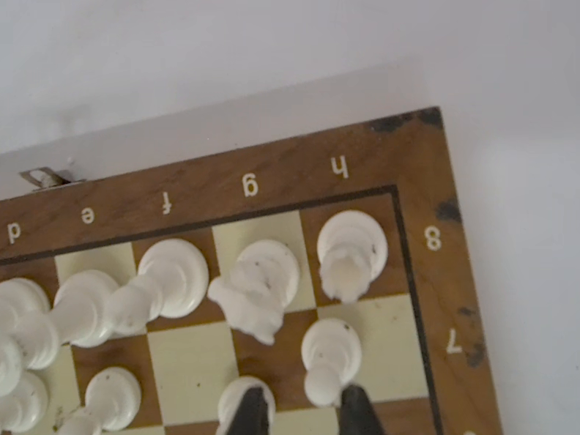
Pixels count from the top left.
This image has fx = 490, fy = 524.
depth of the white plastic pawn at <331, 357> (millimeters):
134
the spot at pixel <276, 433> distance from lens (millimeters):
147
measured depth of the spot at pixel <539, 363> (millimeters):
144
